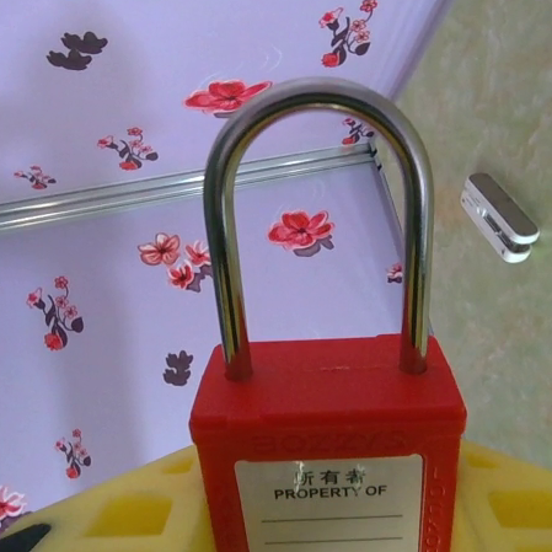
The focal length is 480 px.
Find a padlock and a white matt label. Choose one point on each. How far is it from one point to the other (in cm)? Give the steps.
Padlock: pixel (327, 439), depth ≈ 6.9 cm
White matt label: pixel (338, 515), depth ≈ 7.4 cm
Gap in the image plane ≈ 1.4 cm
Depth gap = 7.4 − 6.9 = 0.5 cm
Distance = √(gap in the image plane² + depth gap²) = √(1.4² + 0.5²) = 1.5 cm
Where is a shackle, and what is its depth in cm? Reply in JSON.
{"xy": [289, 97], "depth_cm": 6.7}
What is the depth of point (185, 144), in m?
0.725
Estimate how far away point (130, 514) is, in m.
0.072
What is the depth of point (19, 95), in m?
0.537
